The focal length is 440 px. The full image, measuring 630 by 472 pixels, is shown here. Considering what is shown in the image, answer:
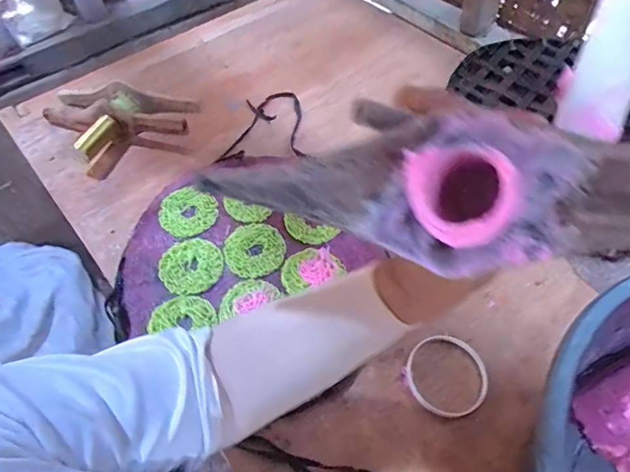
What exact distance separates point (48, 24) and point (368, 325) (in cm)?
124.6

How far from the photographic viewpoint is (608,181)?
163mm

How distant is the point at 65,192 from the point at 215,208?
0.795 feet

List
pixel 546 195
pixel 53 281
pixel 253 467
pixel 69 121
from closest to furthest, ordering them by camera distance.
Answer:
pixel 546 195 → pixel 253 467 → pixel 69 121 → pixel 53 281

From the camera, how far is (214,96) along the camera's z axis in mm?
796

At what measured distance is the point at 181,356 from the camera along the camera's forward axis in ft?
1.057

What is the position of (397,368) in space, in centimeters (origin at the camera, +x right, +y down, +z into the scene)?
(9.5, 15.3, 51.0)

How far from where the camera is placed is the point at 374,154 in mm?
198

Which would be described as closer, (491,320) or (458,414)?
(458,414)

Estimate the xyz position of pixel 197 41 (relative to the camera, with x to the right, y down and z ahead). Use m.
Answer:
(-0.239, -0.393, 0.888)

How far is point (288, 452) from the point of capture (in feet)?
1.508

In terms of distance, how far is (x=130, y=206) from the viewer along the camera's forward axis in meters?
0.645

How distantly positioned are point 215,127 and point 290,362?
1.789 ft

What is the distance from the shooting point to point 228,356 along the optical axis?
33.0cm

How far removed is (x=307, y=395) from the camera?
0.328 meters

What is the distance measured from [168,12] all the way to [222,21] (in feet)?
1.150

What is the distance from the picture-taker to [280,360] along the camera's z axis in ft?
1.036

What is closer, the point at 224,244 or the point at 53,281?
the point at 224,244

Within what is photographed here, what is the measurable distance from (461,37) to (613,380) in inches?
29.16

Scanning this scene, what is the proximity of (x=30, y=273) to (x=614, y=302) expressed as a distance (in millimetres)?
1380

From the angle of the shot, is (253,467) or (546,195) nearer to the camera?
(546,195)

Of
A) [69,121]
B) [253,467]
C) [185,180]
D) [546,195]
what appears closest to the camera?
[546,195]

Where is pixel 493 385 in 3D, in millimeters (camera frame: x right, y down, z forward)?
(202, 169, 498)
